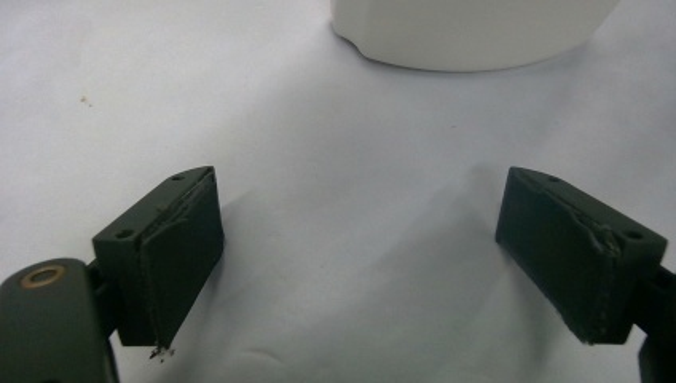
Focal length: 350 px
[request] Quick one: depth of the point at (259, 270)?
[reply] About 9.9cm.
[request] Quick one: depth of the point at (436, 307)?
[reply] About 9.6cm.
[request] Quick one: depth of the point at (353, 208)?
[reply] About 10.7cm.
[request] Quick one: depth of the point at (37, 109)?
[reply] About 11.9cm.
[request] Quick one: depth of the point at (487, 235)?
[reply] About 10.4cm.
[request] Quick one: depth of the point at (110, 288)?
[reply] About 6.3cm.
